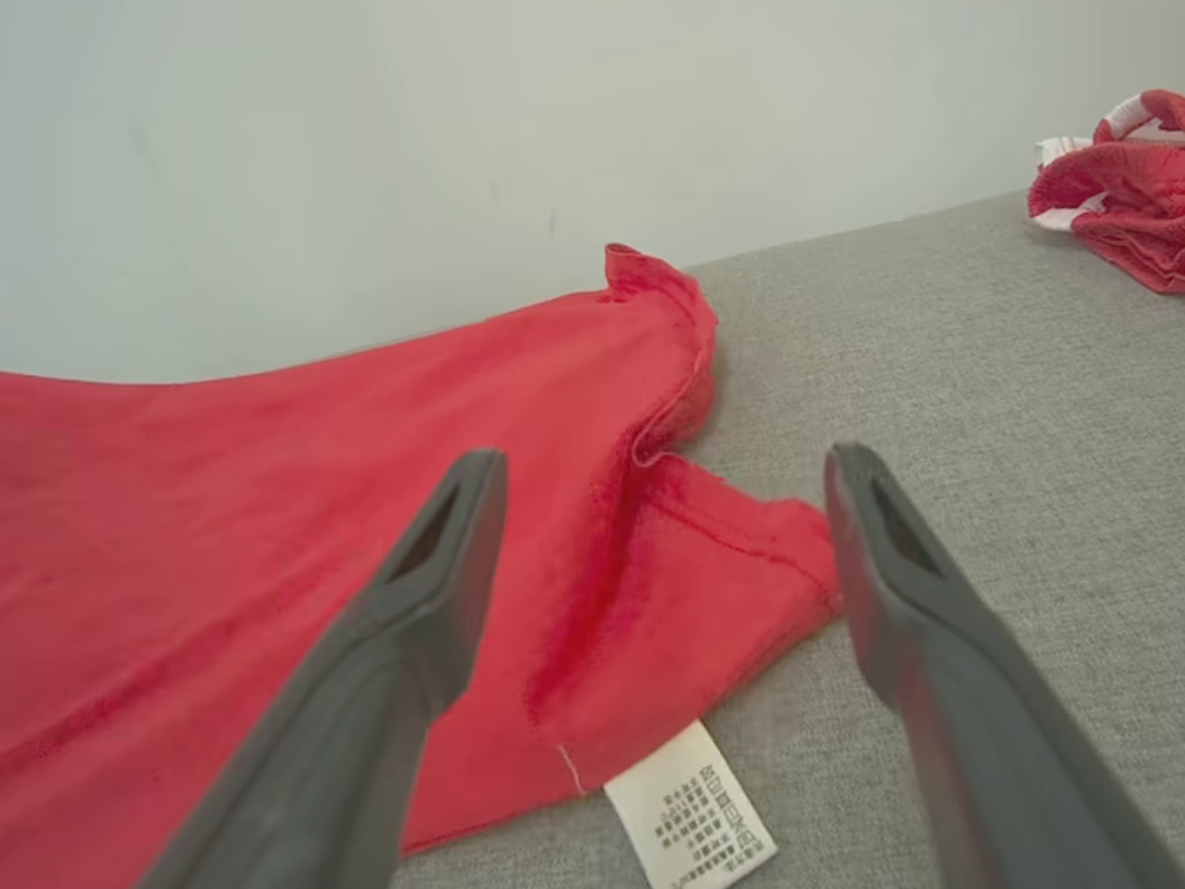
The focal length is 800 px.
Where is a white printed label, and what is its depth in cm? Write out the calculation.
Location: (690, 823)
Opposite edges: (646, 760), (726, 888)
Size in the image = √((726 - 646)² + (888 - 760)²) = 151 px
True size ≈ 3.2 cm
Distance from the camera = focal length · true size / size in the image = 800 · 3.2 / 151 = 17.0 cm
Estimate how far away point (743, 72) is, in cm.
54.0
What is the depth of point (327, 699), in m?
0.071
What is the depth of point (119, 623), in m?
0.243
